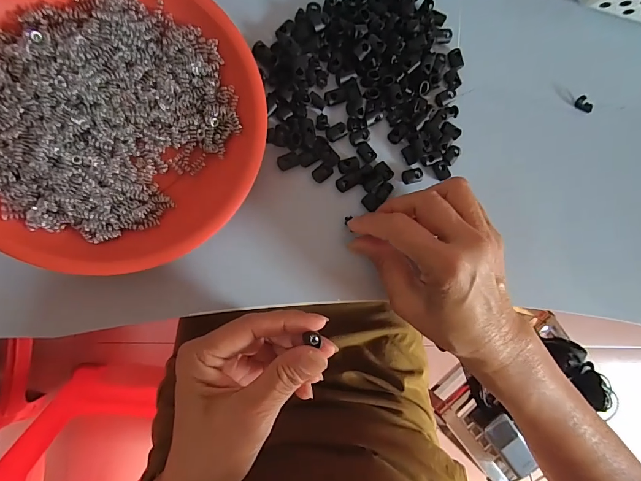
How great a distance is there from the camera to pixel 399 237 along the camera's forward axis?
0.234 meters

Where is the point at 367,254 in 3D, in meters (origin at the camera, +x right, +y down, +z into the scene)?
(0.035, 0.010, 0.272)

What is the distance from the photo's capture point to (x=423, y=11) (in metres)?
0.282

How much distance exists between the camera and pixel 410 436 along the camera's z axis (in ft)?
1.237

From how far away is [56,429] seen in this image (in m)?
0.609

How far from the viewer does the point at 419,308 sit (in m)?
0.246

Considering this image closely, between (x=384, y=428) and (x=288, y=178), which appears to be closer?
(x=288, y=178)

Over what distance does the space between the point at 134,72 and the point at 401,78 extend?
190mm

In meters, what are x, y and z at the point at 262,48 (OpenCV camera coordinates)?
(-0.042, -0.138, 0.262)

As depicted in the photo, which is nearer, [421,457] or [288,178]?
[288,178]

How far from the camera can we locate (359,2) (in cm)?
27.9

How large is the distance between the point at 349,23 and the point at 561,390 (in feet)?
1.014

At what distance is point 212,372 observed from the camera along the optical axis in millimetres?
208

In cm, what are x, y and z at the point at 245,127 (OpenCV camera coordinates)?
(-5.1, -7.6, 24.5)

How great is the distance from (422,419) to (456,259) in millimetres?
267

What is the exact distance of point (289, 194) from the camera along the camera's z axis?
0.888 feet

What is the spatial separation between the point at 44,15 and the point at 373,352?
405 millimetres

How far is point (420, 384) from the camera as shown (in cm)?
42.5

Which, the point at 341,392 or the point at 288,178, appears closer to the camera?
the point at 288,178

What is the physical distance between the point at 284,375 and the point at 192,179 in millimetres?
144

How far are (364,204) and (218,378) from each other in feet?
0.522
